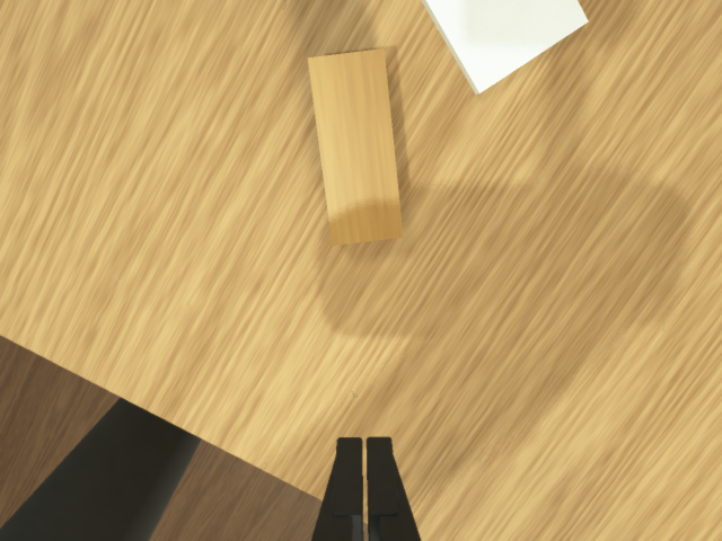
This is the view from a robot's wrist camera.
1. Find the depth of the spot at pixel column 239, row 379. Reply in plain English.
The depth is 29.8 centimetres.
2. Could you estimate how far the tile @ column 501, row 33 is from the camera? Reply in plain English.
Maybe 25.1 centimetres.
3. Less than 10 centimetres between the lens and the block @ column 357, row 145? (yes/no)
no
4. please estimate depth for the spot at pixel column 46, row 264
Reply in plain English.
It's 28.4 centimetres away.
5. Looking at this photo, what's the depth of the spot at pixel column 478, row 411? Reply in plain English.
Estimated at 30.3 centimetres.
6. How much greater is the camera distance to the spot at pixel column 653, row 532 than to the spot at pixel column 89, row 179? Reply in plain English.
It's 4.5 centimetres deeper.
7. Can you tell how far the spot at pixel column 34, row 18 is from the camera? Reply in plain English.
Roughly 25.8 centimetres from the viewpoint.
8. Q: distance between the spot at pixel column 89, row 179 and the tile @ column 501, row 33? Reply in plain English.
20.3 centimetres or so.
